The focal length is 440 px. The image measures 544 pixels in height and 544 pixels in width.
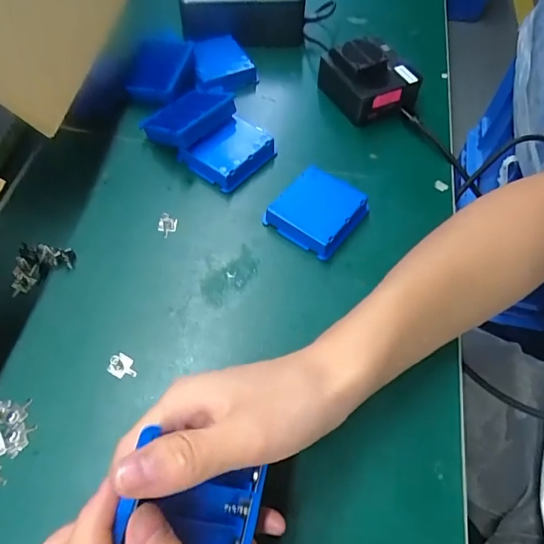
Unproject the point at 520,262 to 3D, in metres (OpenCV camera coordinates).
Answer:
(0.163, -0.006, 0.290)

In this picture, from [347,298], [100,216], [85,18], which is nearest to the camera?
[347,298]

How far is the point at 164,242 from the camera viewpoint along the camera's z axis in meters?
0.36

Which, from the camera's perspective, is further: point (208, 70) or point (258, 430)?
point (208, 70)

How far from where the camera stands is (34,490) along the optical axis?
0.26 metres

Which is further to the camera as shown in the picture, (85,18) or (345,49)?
(85,18)

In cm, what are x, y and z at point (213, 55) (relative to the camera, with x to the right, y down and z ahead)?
(-6.1, -22.4, 45.9)

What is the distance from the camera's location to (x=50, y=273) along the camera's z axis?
13.32 inches

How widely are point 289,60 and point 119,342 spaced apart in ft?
1.22

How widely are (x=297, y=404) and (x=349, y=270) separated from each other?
0.16 meters

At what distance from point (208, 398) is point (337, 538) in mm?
123

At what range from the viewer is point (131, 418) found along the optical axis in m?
0.28

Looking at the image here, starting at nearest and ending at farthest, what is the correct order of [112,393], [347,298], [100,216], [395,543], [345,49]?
[395,543]
[112,393]
[347,298]
[100,216]
[345,49]

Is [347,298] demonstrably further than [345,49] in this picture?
No

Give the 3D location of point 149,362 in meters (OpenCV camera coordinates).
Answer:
(-0.083, 0.061, 0.302)

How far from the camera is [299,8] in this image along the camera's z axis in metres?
0.47

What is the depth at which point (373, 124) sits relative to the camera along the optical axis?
0.42 metres

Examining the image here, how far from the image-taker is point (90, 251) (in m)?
0.35

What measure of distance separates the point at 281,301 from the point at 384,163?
0.574 ft

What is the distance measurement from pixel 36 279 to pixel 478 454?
0.41 m

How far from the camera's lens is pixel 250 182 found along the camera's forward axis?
1.278 feet

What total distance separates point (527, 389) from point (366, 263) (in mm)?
192

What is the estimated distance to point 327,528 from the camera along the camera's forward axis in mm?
257
